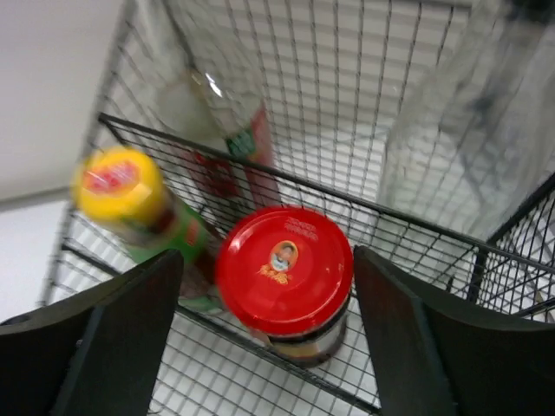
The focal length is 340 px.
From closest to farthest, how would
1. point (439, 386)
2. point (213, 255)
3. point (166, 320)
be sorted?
point (439, 386) → point (166, 320) → point (213, 255)

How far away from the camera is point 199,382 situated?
299mm

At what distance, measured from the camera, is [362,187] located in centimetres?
38.1

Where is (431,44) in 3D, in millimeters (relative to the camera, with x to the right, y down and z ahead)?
(159, -173, 353)

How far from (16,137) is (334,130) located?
36.1 cm

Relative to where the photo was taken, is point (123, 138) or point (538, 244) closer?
point (123, 138)

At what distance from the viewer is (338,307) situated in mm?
153

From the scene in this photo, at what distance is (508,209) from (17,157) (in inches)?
18.55

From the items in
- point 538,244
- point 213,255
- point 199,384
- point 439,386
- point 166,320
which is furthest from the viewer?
point 538,244

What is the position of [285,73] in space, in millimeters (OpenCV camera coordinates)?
(7, -142, 354)

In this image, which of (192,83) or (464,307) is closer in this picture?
(464,307)

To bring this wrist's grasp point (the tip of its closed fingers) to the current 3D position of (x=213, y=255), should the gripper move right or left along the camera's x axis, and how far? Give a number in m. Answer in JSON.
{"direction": "left", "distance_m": 0.033}

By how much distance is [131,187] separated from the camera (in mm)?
130

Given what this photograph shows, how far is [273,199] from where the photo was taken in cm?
26.3

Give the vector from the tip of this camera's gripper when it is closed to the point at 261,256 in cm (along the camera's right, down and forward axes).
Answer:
(-0.3, 0.3, 1.7)

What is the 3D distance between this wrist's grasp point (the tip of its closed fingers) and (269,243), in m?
0.019

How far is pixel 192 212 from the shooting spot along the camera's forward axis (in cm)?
18.1

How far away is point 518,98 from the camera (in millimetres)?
100

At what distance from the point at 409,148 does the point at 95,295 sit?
4.55 inches

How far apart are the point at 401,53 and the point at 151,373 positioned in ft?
1.215

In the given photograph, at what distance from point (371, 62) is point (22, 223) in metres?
0.448

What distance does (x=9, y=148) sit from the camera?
0.377m

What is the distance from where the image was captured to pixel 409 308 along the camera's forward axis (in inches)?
3.39

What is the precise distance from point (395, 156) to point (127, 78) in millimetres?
292

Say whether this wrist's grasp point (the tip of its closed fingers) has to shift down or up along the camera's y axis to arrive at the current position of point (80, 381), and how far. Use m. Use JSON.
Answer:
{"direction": "down", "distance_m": 0.018}

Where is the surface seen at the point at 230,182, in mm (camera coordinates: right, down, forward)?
(-31, -18, 221)

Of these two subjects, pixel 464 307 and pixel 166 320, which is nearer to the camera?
pixel 464 307
